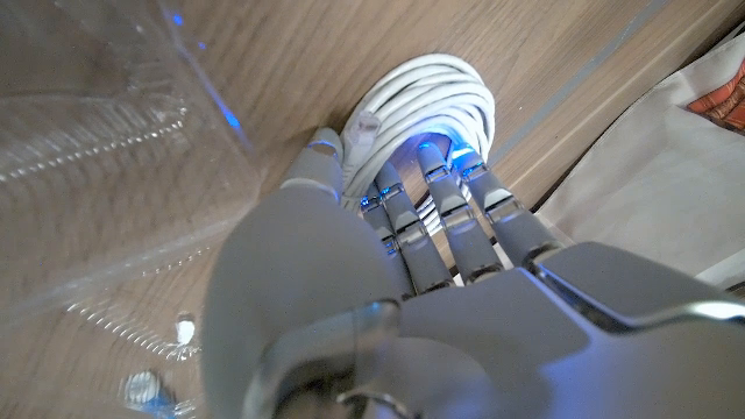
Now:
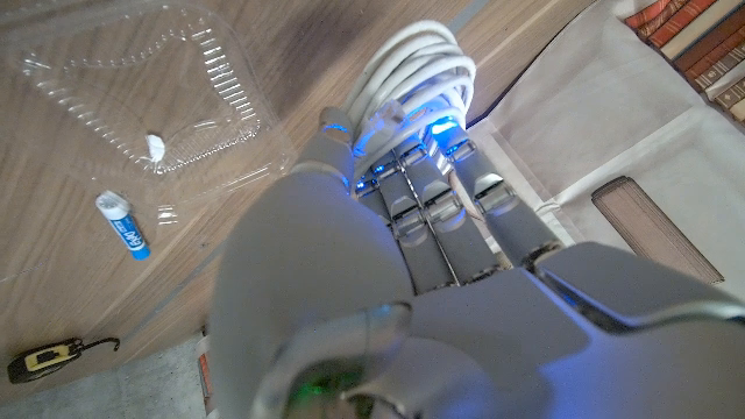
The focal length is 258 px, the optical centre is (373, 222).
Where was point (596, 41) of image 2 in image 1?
[660, 131]
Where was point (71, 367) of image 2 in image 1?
out of view
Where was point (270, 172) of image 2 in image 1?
hidden
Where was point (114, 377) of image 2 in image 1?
out of view
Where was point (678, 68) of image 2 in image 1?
out of view
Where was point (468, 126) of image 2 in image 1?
hidden
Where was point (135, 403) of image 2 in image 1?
out of view
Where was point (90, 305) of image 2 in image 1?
out of view
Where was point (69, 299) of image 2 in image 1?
out of view
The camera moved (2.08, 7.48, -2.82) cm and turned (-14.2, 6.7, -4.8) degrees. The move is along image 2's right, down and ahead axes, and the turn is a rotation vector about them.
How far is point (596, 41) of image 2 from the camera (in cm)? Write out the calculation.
Same point in image 1: (660, 131)
Lens distortion: small, but non-square pixels can throw off triangulation
Estimated depth ≈ 35.7 cm
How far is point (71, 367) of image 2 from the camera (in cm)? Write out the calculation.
Same point in image 1: out of view, so can't triangulate
Estimated depth ≈ 56.1 cm
